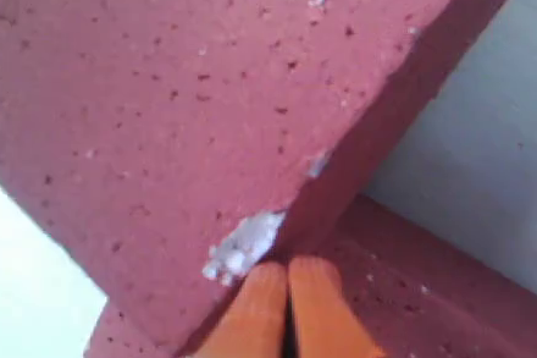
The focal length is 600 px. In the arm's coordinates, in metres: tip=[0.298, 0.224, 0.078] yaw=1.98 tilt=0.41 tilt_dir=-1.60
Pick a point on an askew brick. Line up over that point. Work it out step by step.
Askew brick: at (483, 346)
Spot straight below the gripper: (345, 239)
Error right in the picture ≈ 0.037 m
Error up in the picture ≈ -0.023 m
Picture right, in the arm's axes = (cos(yaw), sin(yaw)) = (cos(1.98), sin(1.98)) = (-0.398, 0.917)
Picture up, in the arm's axes = (-sin(yaw), cos(yaw)) = (-0.917, -0.398)
Move = error right × picture right + error up × picture up = 0.037 × (-0.398, 0.917) + (-0.023) × (-0.917, -0.398) = (0.006, 0.043) m
Target = tip + move = (0.298, 0.224) + (0.006, 0.043) = (0.304, 0.267) m
Distance to move = √(0.006² + 0.043²) = 0.043 m
Lined up before moving (within 0.02 m)? 0.043 ≥ 0.02, so no
